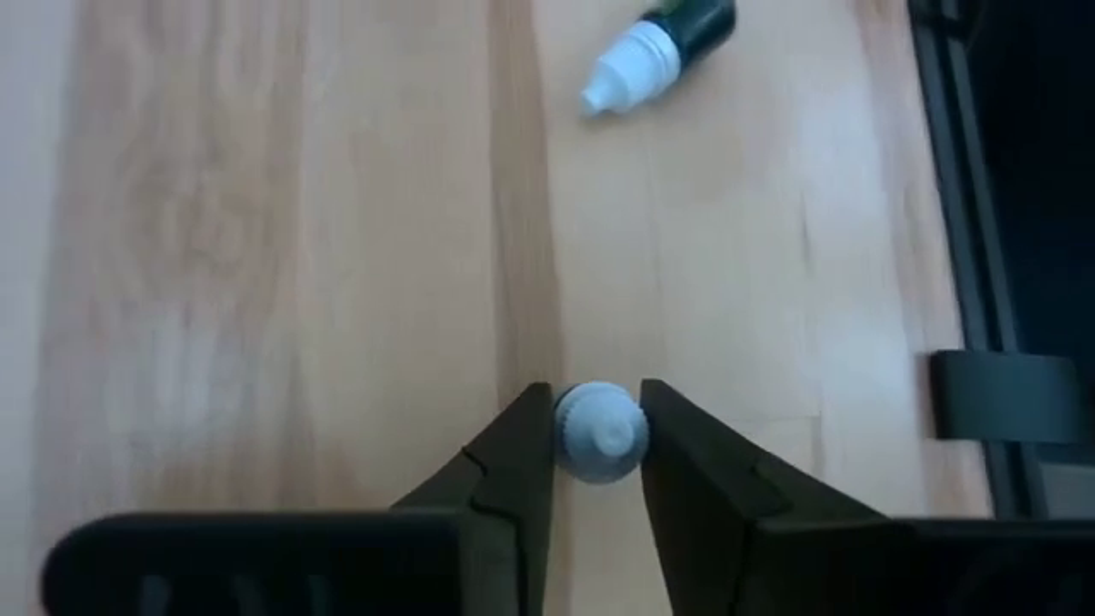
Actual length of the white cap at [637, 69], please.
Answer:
Best guess, 2.7 cm.
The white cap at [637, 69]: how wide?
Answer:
Maybe 1.6 cm.
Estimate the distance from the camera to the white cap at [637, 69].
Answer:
Somewhere near 13.4 cm.
